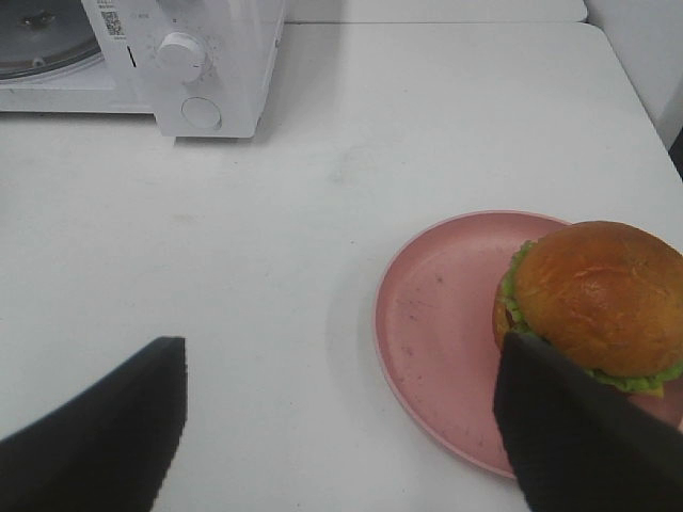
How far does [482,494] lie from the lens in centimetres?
32.6

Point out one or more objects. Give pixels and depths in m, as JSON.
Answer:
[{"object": "round pink plate", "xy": [438, 321], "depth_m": 0.393}, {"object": "burger", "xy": [592, 300], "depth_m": 0.300}]

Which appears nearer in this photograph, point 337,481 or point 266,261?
point 337,481

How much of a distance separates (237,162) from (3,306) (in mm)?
230

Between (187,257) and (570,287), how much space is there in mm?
297

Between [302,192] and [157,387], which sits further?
[302,192]

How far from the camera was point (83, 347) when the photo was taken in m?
0.399

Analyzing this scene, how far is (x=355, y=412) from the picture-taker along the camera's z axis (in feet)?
1.183

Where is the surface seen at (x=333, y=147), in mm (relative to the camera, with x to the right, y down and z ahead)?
(-8, -88, 533)

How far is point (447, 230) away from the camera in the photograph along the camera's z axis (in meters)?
0.424

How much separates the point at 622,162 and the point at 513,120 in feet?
0.362

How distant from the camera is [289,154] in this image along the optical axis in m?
0.529

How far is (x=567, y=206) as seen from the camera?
1.549ft

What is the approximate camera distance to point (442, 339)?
1.261 feet

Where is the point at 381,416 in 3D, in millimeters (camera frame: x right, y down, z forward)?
(27, 121, 358)

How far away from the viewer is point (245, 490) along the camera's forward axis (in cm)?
33.3

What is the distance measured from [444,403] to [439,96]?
0.349 meters

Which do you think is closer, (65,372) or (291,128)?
(65,372)
